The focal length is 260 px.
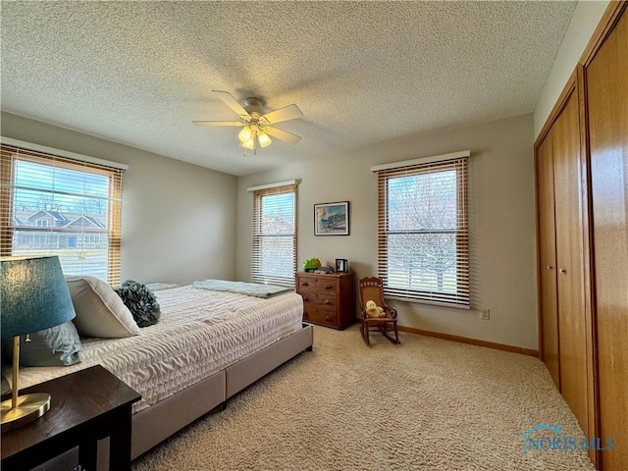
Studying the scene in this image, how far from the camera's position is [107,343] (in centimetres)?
150

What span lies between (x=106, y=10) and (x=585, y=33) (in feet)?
8.99

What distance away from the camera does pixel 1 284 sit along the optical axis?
75 centimetres

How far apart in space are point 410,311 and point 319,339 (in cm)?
125

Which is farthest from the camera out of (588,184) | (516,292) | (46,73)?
(516,292)

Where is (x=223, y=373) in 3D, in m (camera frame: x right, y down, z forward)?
(-0.65, 0.99, 1.86)

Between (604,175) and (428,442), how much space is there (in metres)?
1.72

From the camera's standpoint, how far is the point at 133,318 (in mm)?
1818

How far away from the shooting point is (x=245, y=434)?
1615 mm

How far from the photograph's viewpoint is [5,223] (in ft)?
8.69

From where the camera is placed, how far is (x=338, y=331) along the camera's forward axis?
3496 millimetres

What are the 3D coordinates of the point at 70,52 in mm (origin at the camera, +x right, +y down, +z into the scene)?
(-1746, -1310, 1865)

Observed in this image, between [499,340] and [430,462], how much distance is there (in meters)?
2.05

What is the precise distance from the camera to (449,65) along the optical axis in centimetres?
203

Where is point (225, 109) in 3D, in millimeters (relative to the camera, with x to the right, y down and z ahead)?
(-908, -1289, 2662)

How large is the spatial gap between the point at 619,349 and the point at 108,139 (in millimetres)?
4954

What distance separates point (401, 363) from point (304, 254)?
228 centimetres

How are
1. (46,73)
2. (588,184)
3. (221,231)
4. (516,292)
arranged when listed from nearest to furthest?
(588,184) < (46,73) < (516,292) < (221,231)

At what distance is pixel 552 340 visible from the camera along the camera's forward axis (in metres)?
2.21

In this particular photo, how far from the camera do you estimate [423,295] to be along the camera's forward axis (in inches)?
130

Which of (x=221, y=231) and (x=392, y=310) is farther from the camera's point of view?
(x=221, y=231)

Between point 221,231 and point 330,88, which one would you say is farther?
point 221,231

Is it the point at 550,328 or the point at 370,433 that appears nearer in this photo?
the point at 370,433
